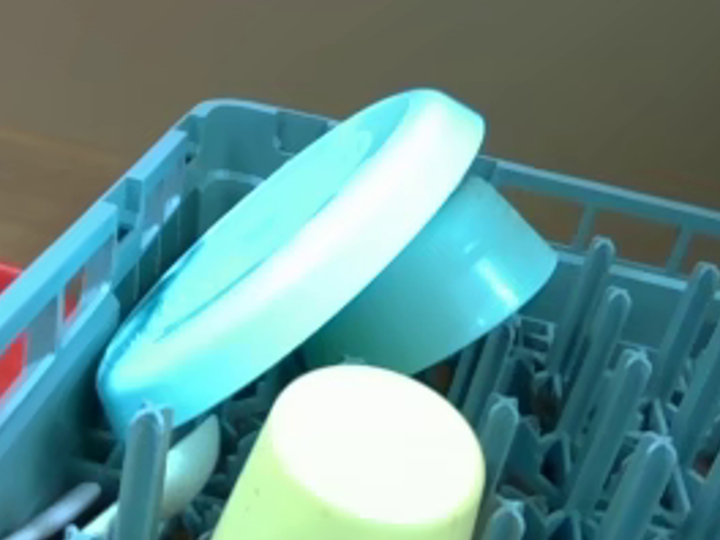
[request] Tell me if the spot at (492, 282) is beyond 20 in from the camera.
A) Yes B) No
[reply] B)
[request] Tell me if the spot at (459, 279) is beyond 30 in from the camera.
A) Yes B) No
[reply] B)
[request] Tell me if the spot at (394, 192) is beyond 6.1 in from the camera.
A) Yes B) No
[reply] A)
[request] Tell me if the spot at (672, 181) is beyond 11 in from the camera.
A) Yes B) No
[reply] A)
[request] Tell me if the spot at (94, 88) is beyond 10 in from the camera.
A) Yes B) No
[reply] A)
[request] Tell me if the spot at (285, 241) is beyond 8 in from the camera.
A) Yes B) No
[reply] A)
